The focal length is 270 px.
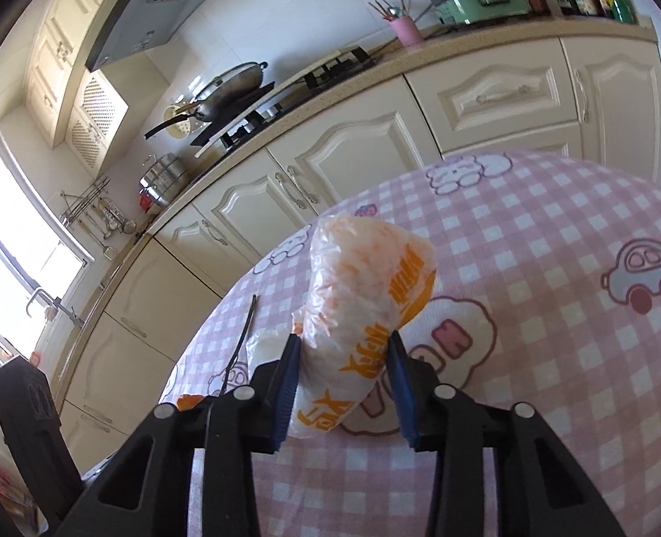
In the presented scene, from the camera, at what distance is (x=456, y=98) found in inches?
18.75

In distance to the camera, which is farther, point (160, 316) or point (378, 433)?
point (160, 316)

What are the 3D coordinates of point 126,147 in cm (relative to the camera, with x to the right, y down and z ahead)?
(-137.8, -81.0, 132.2)

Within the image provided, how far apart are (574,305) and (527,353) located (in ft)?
0.120

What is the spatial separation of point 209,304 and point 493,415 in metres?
1.439

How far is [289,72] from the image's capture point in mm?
967

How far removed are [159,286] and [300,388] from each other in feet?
4.130

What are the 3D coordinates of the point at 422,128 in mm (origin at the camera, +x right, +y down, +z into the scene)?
(213, -331, 556)

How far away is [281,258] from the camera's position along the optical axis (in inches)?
11.17

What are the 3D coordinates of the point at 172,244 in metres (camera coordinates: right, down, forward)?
(-0.742, -0.112, 1.127)

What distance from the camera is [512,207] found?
15.6 cm

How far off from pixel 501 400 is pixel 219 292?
1.419 m

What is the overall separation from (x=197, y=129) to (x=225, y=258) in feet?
2.584

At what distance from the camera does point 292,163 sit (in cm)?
71.0

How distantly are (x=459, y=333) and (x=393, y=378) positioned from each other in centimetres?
5.5

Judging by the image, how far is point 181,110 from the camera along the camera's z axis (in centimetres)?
70.8

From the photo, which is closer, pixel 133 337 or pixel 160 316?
pixel 133 337

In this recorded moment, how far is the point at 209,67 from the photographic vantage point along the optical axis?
0.974m

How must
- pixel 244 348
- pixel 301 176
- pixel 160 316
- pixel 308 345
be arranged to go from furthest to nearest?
pixel 160 316 > pixel 301 176 > pixel 244 348 > pixel 308 345

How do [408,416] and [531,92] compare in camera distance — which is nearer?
[408,416]

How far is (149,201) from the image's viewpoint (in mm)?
1448

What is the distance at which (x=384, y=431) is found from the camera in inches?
4.60

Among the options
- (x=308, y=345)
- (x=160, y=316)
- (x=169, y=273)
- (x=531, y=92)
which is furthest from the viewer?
(x=169, y=273)
